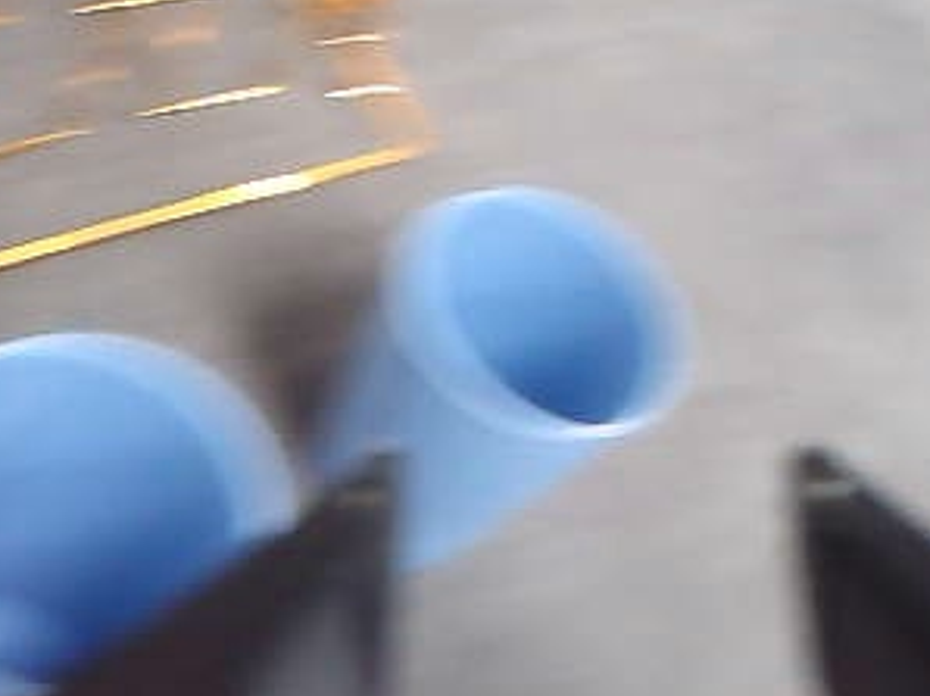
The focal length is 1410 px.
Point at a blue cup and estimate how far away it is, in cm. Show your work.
Position in the image: (522, 341)
Edge pixels: (314, 467), (639, 246)
Span in the image = √((639 - 314)² + (467 - 246)²) = 393 px
Actual span ≈ 12.7 cm
Distance from the camera = focal length · actual span / span in the image = 1410 · 12.7 / 393 = 45.6 cm
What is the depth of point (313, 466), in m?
0.452
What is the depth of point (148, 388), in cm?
32.7
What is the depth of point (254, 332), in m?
0.472
